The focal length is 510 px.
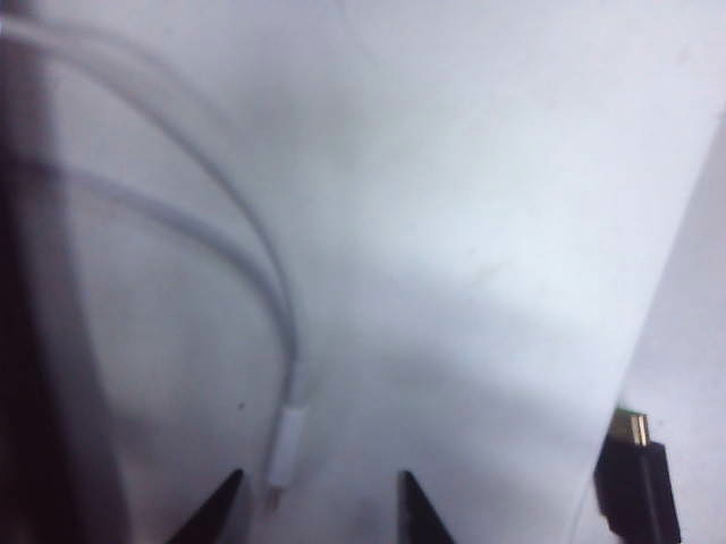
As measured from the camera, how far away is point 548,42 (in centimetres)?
11.4

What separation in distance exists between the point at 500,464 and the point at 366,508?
0.111 ft

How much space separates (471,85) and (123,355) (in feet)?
0.356

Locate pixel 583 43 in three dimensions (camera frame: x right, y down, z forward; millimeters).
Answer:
(46, -50, 113)

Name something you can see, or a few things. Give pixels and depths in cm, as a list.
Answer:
- plug (286, 440): 12.7 cm

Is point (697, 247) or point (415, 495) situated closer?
point (415, 495)

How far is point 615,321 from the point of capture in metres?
0.114

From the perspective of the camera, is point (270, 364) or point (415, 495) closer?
point (415, 495)

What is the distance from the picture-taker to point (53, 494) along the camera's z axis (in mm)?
132

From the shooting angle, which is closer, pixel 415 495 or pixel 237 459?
pixel 415 495

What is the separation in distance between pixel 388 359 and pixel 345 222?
0.034 metres

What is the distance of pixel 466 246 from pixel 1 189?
0.119m

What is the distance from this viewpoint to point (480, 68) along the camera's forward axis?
0.117 metres

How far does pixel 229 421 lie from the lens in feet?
0.422

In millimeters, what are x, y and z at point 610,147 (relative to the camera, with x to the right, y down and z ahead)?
(52, -27, 113)

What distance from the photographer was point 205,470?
5.14 inches

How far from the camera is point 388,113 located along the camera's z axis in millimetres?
120

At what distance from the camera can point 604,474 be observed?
0.130m
